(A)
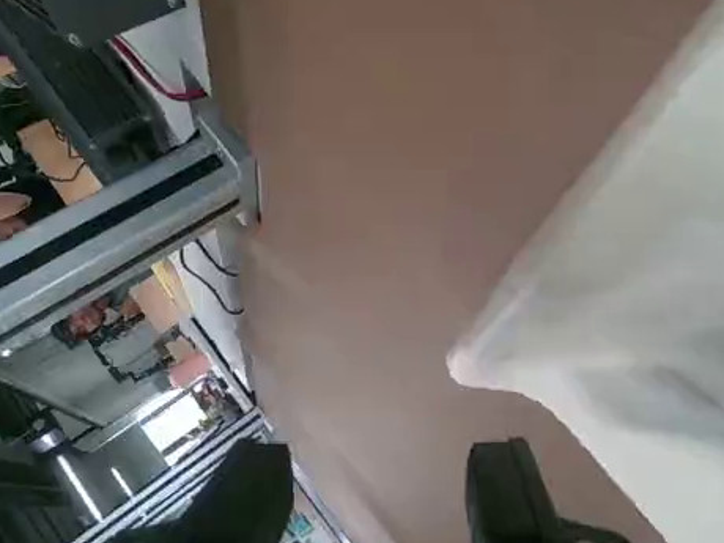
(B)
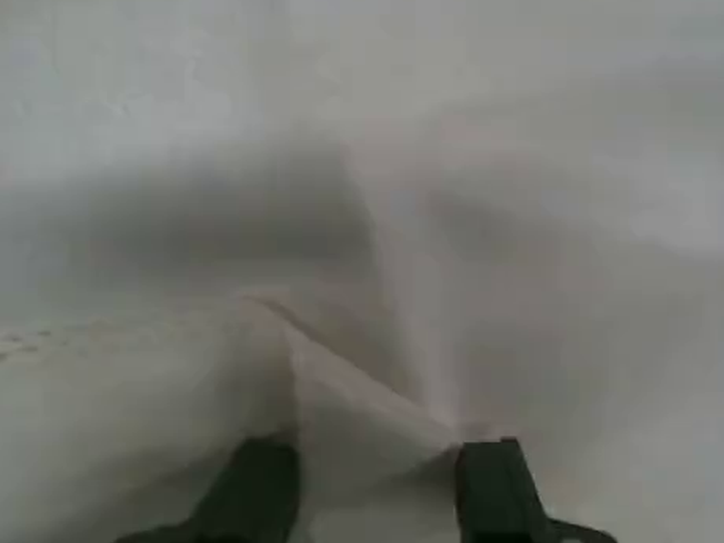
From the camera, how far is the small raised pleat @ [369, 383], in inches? 6.6 in
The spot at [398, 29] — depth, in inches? 6.1 in
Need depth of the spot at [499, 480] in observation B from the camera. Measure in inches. 4.9 in
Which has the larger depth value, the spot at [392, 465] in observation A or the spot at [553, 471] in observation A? the spot at [392, 465] in observation A
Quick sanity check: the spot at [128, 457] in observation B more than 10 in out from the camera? no
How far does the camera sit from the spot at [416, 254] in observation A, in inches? 8.8 in
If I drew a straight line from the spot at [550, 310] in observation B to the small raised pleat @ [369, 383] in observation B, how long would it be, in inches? 2.3 in
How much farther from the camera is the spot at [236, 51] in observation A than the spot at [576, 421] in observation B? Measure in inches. 2.9 in
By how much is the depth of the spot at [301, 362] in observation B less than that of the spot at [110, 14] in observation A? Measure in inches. 4.1 in
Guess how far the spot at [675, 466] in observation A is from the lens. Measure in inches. 6.3 in
